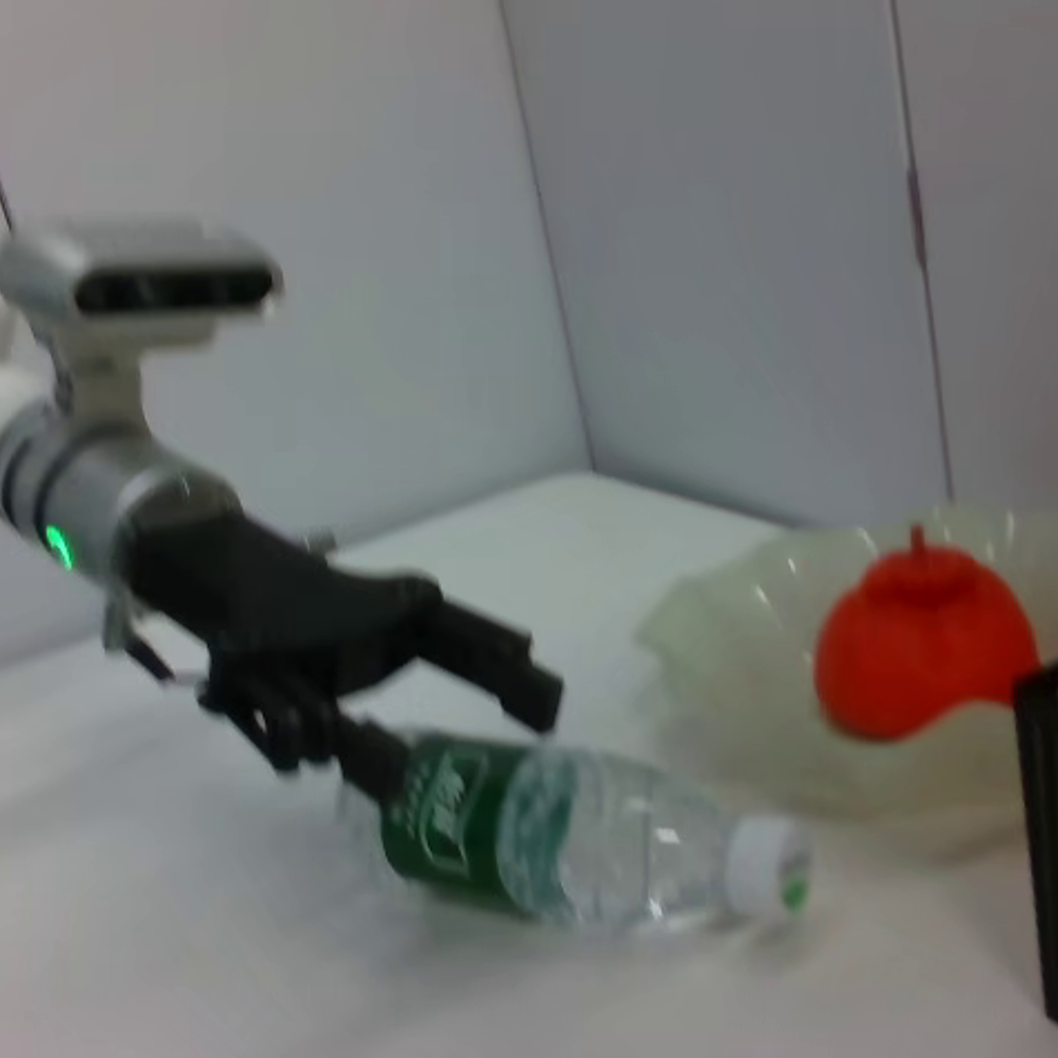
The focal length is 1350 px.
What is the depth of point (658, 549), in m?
0.840
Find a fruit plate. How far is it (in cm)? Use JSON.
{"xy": [733, 633], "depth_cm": 61.6}
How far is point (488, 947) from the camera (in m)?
0.486
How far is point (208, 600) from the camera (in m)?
0.434
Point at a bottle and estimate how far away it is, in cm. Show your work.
Pixel: (584, 840)
Opposite edges: (554, 923), (596, 753)
Apparent span = √((596 - 554)² + (923 - 753)²) = 175 px
True span ≈ 6.0 cm
Depth = focal length × true span / apparent span = 1350 × 6.0 / 175 = 46.3 cm
